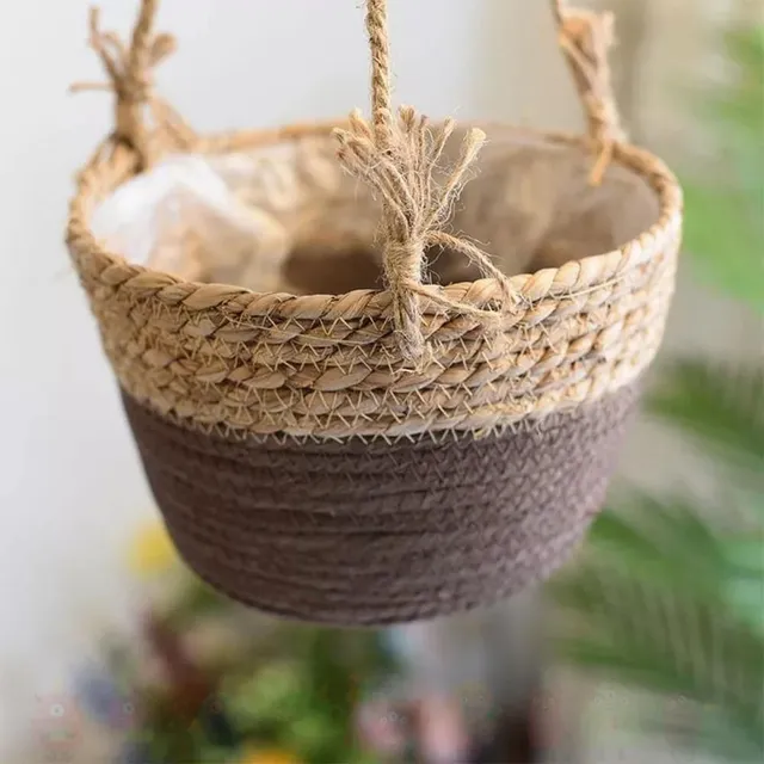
What distance is the brown woven lower section at (381,512) from the camera at? Reply in plain English. The depth of the brown woven lower section at (381,512) is 42.5 centimeters.
